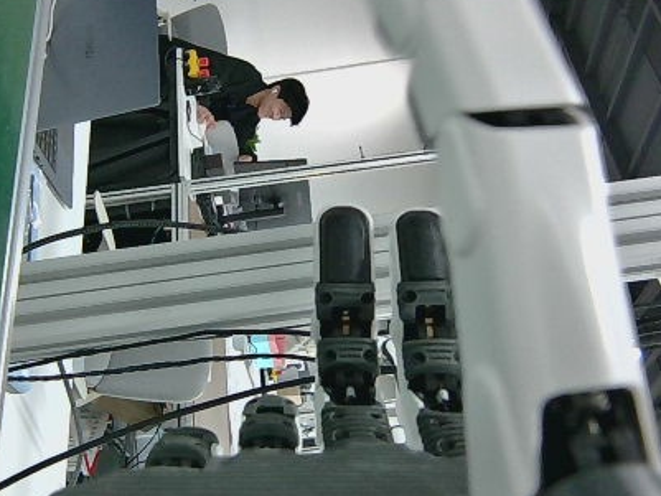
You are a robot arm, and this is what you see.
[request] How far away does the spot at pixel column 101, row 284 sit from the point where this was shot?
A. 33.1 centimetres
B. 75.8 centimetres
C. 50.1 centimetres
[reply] C. 50.1 centimetres
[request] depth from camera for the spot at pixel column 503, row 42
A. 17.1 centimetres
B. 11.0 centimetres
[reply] B. 11.0 centimetres
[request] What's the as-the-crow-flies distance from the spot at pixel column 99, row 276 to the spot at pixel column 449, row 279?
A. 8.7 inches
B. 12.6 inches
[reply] B. 12.6 inches
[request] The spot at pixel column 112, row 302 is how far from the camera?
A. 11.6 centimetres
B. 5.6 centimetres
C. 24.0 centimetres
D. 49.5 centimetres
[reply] D. 49.5 centimetres
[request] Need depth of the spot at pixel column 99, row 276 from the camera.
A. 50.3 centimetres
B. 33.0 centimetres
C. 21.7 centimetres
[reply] A. 50.3 centimetres
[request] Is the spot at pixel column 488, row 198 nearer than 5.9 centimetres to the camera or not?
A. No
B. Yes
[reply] A. No
